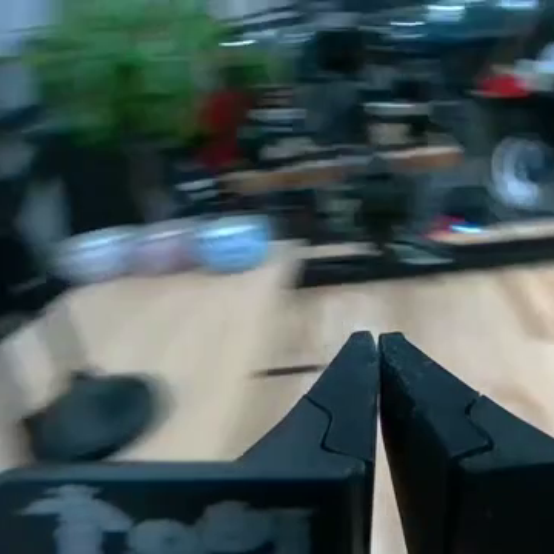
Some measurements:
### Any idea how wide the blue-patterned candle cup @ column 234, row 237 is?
6.3 centimeters

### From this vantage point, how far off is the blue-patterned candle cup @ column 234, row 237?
43.0 centimeters

